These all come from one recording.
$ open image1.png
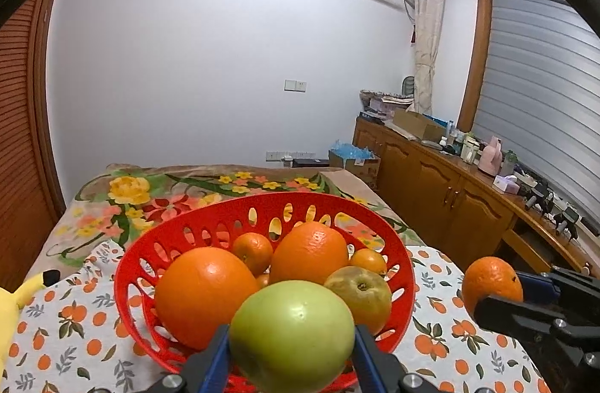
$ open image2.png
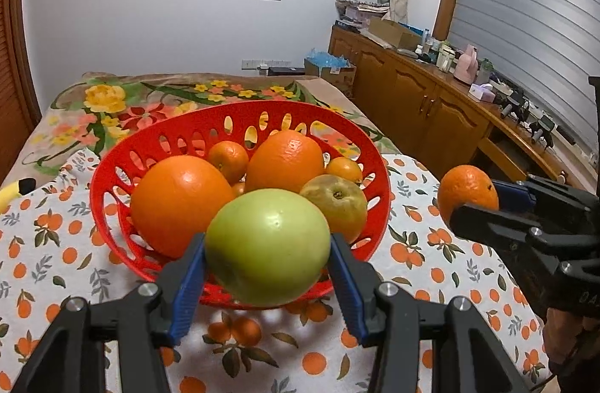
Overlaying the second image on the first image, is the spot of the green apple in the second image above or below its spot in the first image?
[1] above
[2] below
1
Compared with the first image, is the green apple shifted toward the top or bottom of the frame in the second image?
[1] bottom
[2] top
2
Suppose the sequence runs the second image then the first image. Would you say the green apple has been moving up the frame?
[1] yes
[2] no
2
